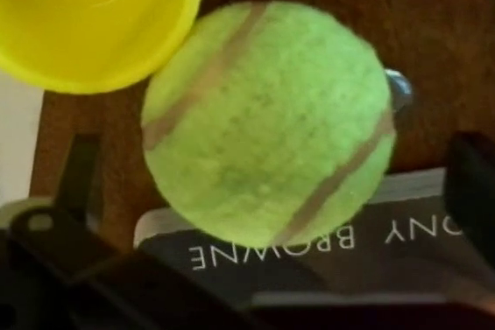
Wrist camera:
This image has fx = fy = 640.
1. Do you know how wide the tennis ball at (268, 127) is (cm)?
5.7
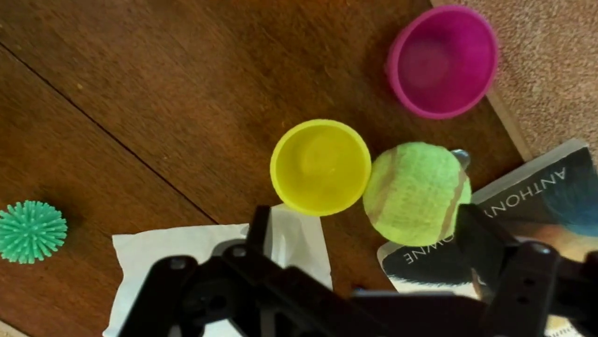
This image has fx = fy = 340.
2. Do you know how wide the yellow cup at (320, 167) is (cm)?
5.9
